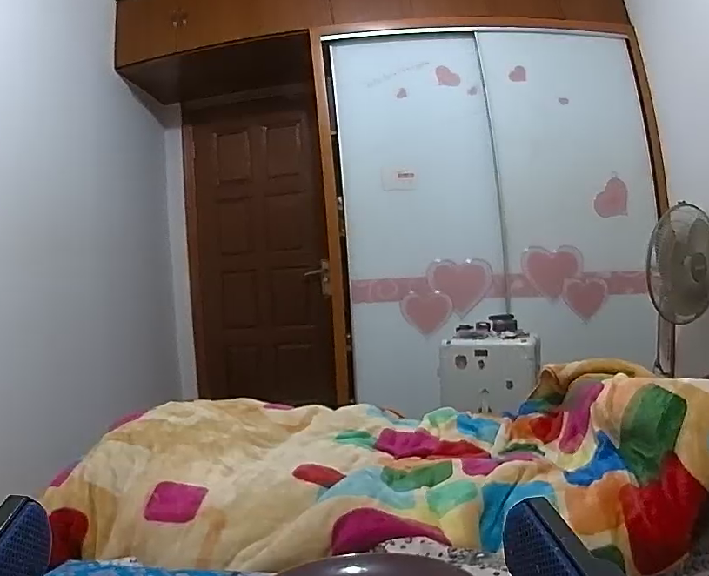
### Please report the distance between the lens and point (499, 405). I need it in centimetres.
186.3 centimetres

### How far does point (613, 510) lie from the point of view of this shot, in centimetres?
63.3 centimetres

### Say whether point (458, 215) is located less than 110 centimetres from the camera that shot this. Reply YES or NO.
NO

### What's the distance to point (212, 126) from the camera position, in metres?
3.033 metres

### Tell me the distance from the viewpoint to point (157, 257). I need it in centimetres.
282.9 centimetres

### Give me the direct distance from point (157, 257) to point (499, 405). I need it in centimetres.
196.7 centimetres

